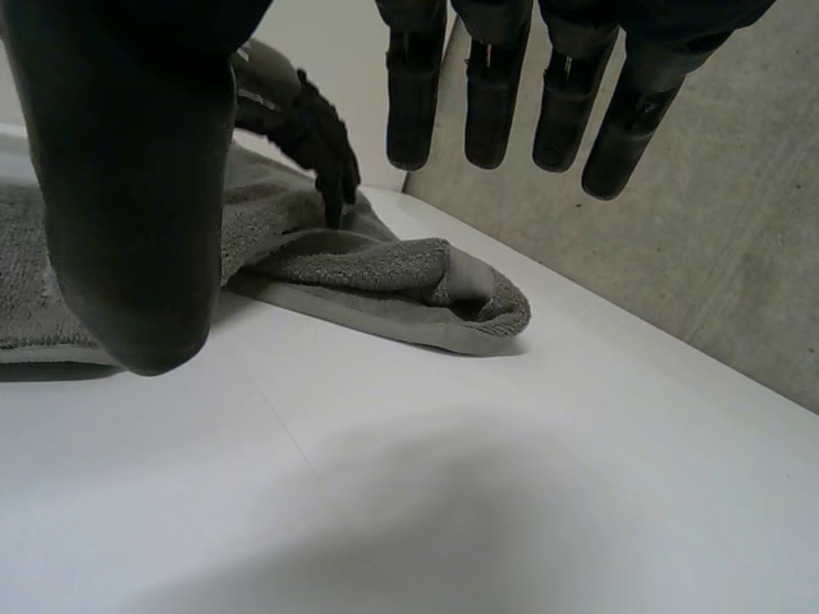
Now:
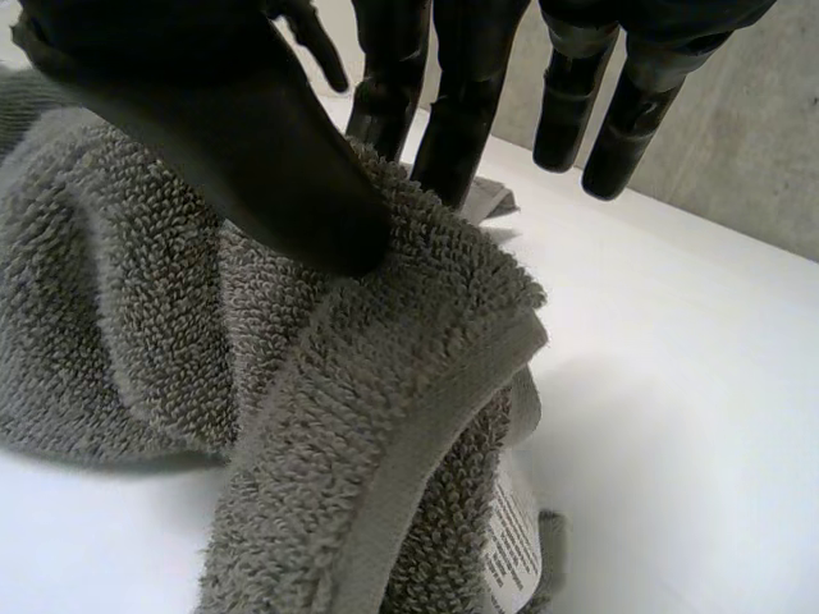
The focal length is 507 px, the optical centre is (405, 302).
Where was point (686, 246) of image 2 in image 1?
[717, 400]
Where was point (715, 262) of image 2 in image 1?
[753, 426]
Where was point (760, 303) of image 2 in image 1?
[818, 491]
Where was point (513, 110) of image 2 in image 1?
[529, 223]
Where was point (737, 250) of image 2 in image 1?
[772, 411]
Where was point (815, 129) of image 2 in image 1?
out of view
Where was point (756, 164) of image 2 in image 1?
[789, 317]
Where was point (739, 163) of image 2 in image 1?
[769, 312]
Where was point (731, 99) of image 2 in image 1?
[763, 245]
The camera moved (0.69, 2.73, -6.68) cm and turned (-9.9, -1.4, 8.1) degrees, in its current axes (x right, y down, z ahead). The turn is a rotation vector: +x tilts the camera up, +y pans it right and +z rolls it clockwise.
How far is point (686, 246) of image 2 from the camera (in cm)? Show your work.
Same point in image 1: (717, 400)
Lens distortion: small
Corrected for the turn = (717, 400) rotated by (9.9, 1.4, -8.1) degrees = (735, 267)
Disparity in x = 735 − 686 = 49 px
Pixels from centre = 735 − 405 = 330 px
Depth = (focal length × move right − pixels from centre × move ahead) / disparity = (507 × 0.69 − 330 × (-6.68)) / 49 = (349.83 − (-2204.4)) / 49 = 2554.23 / 49 = 52.1 cm
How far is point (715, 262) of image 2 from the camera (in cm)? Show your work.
Same point in image 1: (753, 426)
Lens distortion: small
Corrected for the turn = (753, 426) rotated by (9.9, 1.4, -8.1) degrees = (773, 287)
Disparity in x = 773 − 715 = 58 px
Pixels from centre = 773 − 405 = 368 px
Depth = (focal length × move right − pixels from centre × move ahead) / disparity = (507 × 0.69 − 368 × (-6.68)) / 58 = (349.83 − (-2458.24)) / 58 = 2808.07 / 58 = 48.4 cm
